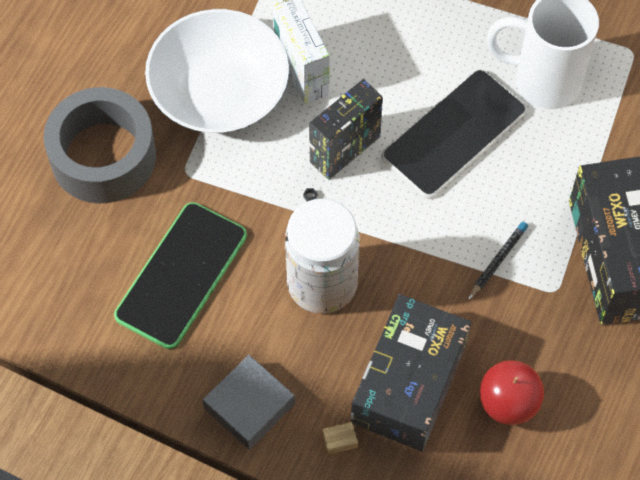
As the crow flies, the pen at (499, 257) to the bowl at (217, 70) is 1 ft.
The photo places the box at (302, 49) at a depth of 5 ft.
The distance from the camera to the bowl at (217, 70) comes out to 6 ft.
